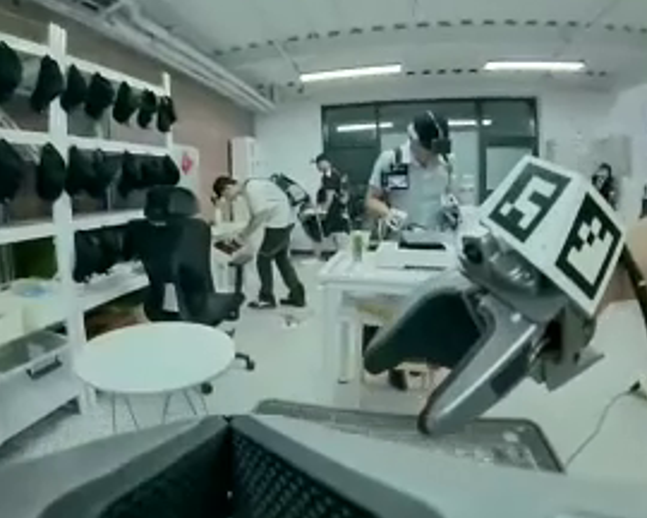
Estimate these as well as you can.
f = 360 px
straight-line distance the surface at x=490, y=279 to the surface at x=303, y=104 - 5.4 m
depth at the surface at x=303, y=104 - 5.1 m
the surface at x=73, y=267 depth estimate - 1.4 m
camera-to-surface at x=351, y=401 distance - 2.0 m
